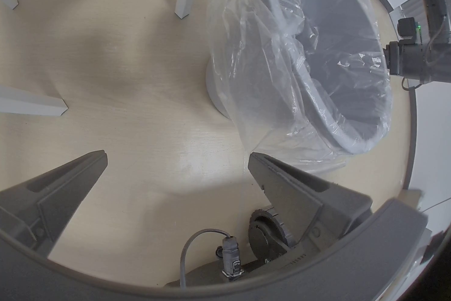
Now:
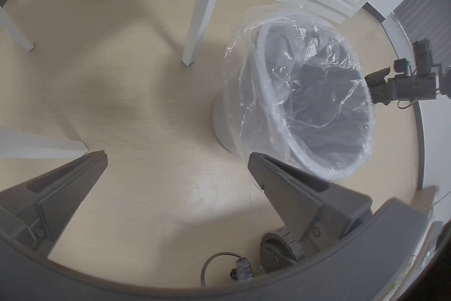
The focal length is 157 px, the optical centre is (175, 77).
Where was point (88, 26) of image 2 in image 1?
out of view
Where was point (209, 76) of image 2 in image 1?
[205, 30]
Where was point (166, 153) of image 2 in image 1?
[152, 112]
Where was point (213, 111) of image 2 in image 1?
[207, 68]
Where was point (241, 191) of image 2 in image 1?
[233, 160]
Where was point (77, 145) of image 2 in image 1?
[57, 102]
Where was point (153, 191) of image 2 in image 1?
[137, 154]
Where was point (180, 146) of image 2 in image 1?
[169, 105]
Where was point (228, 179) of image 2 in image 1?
[219, 146]
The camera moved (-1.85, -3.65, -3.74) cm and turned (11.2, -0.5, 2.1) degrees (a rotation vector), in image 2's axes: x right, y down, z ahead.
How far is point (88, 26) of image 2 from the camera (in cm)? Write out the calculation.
Match in image 1: out of view, so can't triangulate
Estimated depth ~ 43.5 cm
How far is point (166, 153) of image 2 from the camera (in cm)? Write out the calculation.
Match in image 1: (152, 112)
Lens distortion: too large to triangulate
Estimated depth ~ 31.5 cm
